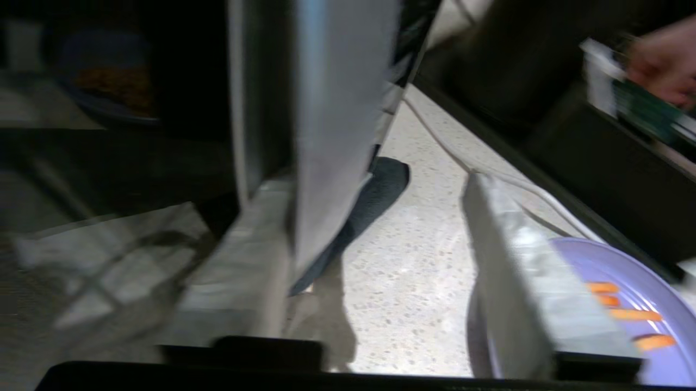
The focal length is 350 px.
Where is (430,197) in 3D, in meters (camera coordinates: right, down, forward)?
(0.068, 0.000, 0.293)

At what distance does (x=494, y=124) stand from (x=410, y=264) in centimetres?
17.4

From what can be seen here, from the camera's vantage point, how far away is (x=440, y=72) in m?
0.37

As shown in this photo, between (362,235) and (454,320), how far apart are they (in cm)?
8.8

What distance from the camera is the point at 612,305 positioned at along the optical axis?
285 mm

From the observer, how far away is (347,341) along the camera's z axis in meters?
0.22

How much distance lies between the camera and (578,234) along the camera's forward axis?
12.38 inches

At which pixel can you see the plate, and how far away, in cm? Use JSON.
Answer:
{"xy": [625, 282], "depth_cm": 29.3}

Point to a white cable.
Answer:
(435, 135)

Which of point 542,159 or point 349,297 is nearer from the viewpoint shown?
point 349,297

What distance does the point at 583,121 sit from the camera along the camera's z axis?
28.9 centimetres

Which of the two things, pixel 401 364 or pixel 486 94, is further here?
pixel 486 94

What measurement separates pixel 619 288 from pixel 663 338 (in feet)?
0.15

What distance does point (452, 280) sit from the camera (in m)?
0.26

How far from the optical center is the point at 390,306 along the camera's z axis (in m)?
0.24

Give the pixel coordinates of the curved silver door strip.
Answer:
(337, 109)

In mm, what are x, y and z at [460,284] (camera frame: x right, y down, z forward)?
(81, 64, 256)

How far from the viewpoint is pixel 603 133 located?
11.19 inches

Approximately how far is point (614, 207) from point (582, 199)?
0.083 feet
